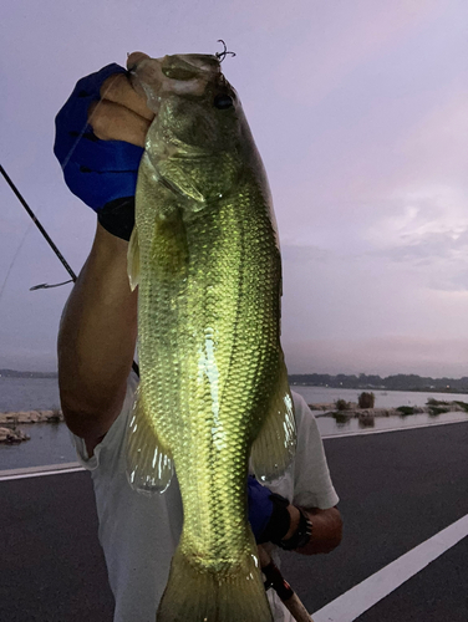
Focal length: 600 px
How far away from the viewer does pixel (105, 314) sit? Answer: Approx. 57.5 centimeters.
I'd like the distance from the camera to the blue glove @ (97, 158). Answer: Approx. 52.3 centimeters.
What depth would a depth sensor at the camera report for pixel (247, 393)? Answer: Approx. 48.6 centimeters.
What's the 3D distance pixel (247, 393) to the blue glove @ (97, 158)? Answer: Approx. 23.9 centimeters.
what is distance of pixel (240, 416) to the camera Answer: Approx. 48.5 centimeters.
